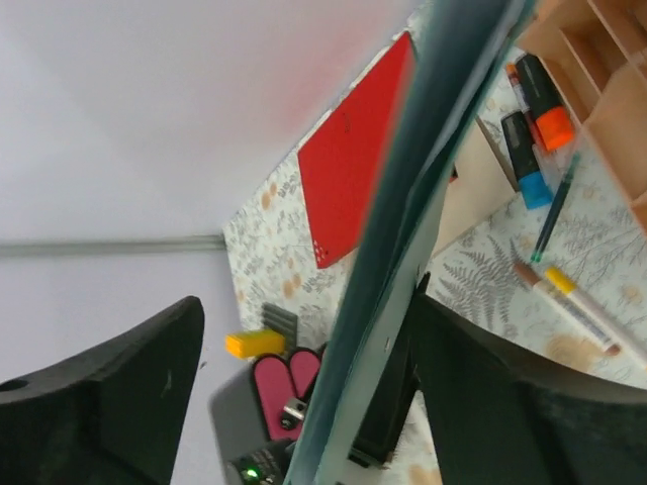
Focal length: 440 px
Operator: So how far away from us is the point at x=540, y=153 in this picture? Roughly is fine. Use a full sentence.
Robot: The picture puts the point at x=540, y=153 at a depth of 45 centimetres.
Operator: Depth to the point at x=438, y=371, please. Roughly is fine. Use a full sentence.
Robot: Along the camera's viewing axis, the point at x=438, y=371 is 12 centimetres out.
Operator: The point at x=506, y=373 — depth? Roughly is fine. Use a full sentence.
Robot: In this image, the depth of the point at x=506, y=373 is roughly 8 centimetres.
